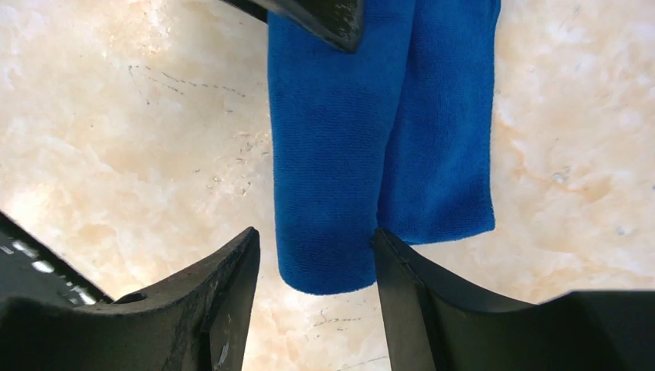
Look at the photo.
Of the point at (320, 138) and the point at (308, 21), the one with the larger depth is the point at (320, 138).
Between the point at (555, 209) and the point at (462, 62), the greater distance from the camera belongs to the point at (555, 209).
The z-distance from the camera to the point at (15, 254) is two hundred fourteen millimetres.
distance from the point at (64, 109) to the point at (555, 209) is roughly three hundred eight millimetres
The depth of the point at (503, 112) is one hundred ninety-seven millimetres.
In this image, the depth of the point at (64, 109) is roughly one hundred ninety-six millimetres.
